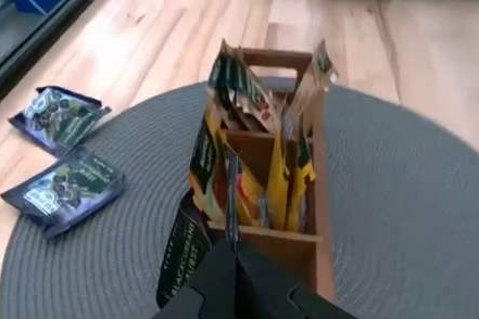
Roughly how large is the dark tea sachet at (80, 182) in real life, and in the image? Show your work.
Real size ≈ 7.2 cm
Edges: (28, 215), (109, 165)
Apparent size = sqrt((109 - 28)^2 + (215 - 165)^2) = 95 px
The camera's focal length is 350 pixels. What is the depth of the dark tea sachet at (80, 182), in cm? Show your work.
Distance from the camera = focal length * real size / apparent size = 350 * 7.2 / 95 = 26.5 cm
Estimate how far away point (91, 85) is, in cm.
36.4
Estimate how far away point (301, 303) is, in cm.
6.7
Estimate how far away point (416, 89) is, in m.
0.349
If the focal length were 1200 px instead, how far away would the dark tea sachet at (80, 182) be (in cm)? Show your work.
Distance from the camera = focal length * real size / apparent size = 1200 * 7.2 / 95 = 90.9 cm
